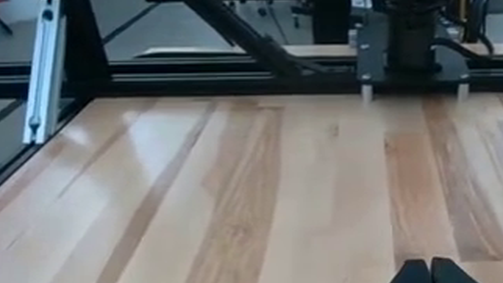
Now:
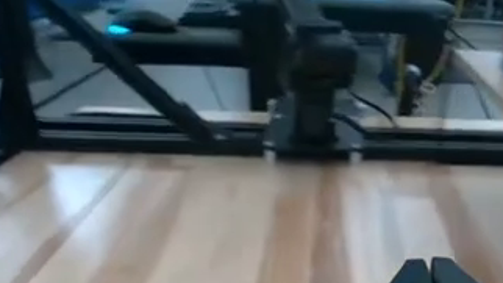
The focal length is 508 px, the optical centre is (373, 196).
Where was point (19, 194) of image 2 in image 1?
[102, 145]
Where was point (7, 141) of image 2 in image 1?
[78, 88]
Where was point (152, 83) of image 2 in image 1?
[231, 14]
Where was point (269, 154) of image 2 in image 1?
[366, 89]
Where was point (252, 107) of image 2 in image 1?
[317, 42]
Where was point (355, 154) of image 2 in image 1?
[463, 85]
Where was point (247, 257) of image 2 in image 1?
[373, 208]
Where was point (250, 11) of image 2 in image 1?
out of view
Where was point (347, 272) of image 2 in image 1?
[495, 224]
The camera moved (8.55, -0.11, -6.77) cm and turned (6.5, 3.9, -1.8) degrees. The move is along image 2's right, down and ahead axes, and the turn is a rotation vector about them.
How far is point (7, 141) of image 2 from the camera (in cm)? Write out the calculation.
In image 1: (78, 88)
Lens distortion: too large to triangulate
Depth by eye ≈ 61.2 cm
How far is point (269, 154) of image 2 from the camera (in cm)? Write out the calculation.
In image 1: (366, 89)
Lens distortion: small
Without the rotation = (366, 89) rotated by (-6.5, -3.9, 1.8) degrees = (334, 147)
Parallax in x = 334 − 269 = 65 px
Pixels from centre = 334 − 373 = -39 px
Depth = (focal length × move right − pixels from centre × move ahead) / parallax = (508 × 8.55 − (-39) × (-6.77)) / 65 = (4343.4 − 264.03) / 65 = 4079.37 / 65 = 62.8 cm
